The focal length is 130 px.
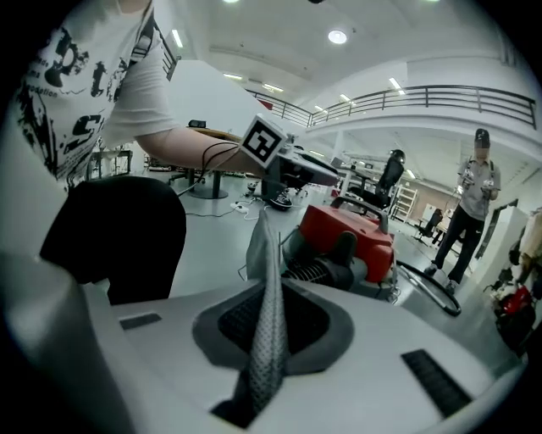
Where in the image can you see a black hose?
(454, 311)

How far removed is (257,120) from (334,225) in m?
0.217

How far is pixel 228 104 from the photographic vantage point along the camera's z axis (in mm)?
2823

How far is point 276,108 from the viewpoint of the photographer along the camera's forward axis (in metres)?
5.060

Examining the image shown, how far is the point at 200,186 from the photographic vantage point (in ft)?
6.012

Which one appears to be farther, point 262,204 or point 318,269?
point 262,204

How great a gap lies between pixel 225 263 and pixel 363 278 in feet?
2.072

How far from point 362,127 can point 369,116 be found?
426 millimetres

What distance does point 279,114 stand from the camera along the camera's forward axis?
17.001 ft

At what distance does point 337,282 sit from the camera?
141mm

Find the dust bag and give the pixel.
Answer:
(265, 254)

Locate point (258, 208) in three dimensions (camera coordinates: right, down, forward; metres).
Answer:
(-0.215, -0.086, 1.528)

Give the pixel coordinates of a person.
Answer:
(471, 213)

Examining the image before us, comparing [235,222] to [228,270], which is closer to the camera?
[228,270]

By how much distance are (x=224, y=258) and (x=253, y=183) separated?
1.790 metres

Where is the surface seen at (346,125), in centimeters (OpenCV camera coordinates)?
(240.5, -309.2, 351.3)

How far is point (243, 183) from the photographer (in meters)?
2.893

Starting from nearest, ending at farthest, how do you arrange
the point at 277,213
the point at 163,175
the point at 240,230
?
1. the point at 240,230
2. the point at 277,213
3. the point at 163,175

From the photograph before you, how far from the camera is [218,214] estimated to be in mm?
1114

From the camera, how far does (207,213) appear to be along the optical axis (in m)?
1.103
